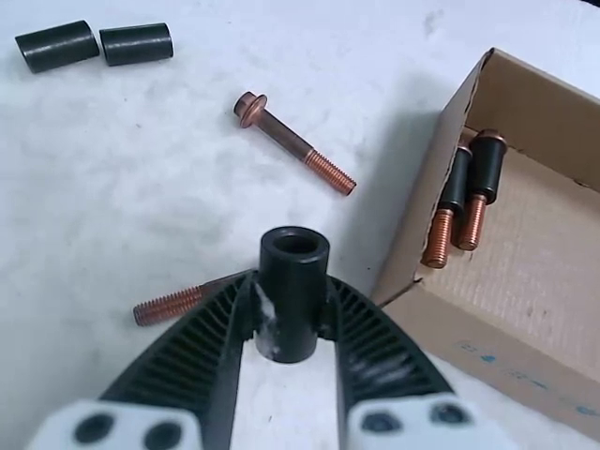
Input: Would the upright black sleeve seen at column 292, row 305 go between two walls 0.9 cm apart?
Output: No
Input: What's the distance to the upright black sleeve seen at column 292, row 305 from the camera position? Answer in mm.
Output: 120 mm
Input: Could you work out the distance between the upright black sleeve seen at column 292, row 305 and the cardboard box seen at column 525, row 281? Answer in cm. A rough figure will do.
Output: 16 cm
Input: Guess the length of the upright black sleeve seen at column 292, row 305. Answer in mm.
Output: 42 mm
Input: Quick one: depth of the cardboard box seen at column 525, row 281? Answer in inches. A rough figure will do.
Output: 9 in
